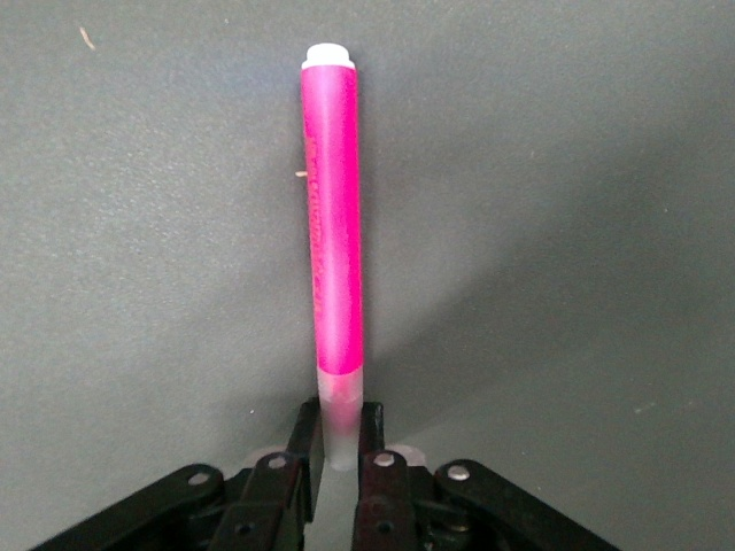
(1) Distance of the surface at (325, 183) from the lens?
Solution: approx. 12.6 cm
(2) Which of these two is further from the camera: the surface at (85, 528), the surface at (291, 363)?
Solution: the surface at (291, 363)
(3) dist the surface at (637, 211) to the surface at (662, 98)?
Solution: approx. 3.8 cm
(4) How far does the camera sit from the surface at (138, 486)?
Solution: approx. 16.5 cm
